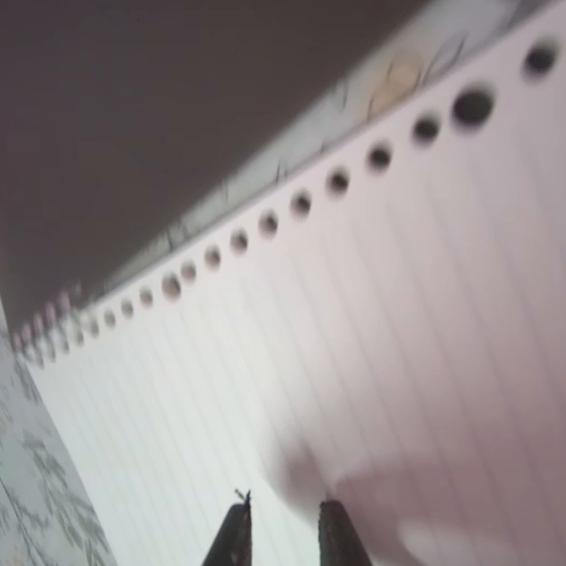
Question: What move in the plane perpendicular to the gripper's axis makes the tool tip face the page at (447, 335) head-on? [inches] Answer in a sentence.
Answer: Move 1.3 inches to the right and 2.0 inches up.

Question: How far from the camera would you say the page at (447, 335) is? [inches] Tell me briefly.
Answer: Close to 3.0 inches.

